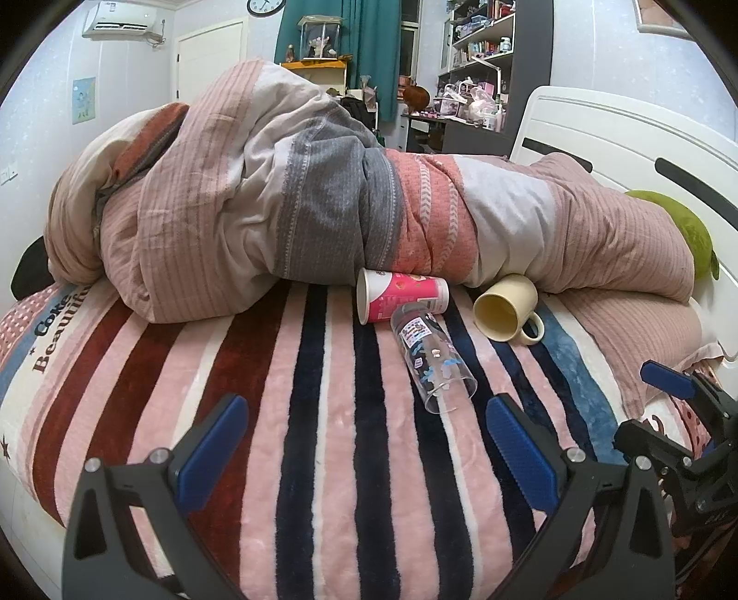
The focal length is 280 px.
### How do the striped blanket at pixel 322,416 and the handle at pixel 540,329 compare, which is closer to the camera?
The striped blanket

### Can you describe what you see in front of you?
I see a bed in a bedroom, with a striped cover on the mattress and a bunched-up quilt lying across it. A few drinking vessels are lying on the bed, and behind it are shelves full of items, a teal curtain and a wall-mounted air conditioner.

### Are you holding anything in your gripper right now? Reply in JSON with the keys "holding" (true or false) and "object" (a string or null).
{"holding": false, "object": null}

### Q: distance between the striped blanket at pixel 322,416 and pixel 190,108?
Roughly 443 mm

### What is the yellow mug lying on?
The yellow mug is lying on the striped cover of the bed.

